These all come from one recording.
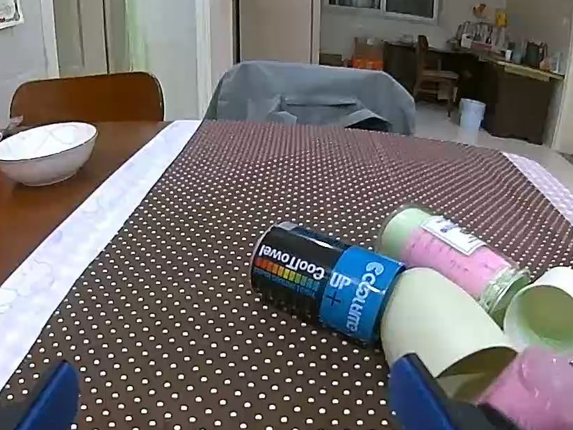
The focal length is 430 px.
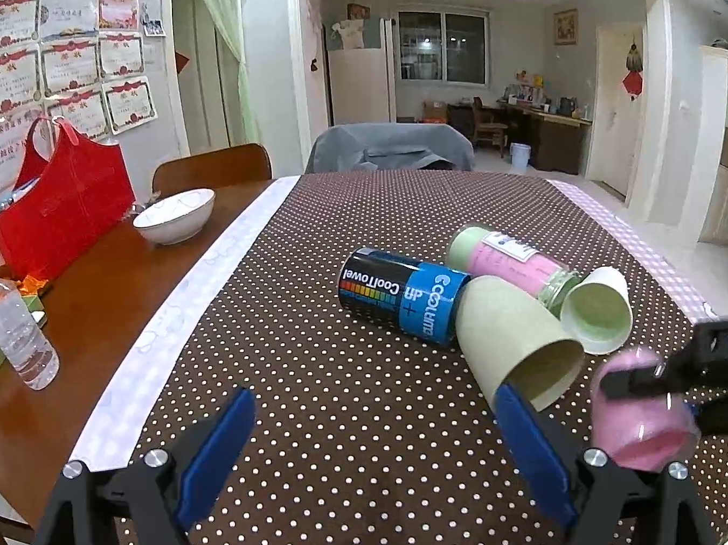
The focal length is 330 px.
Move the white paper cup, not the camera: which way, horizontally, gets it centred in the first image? left
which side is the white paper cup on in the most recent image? right
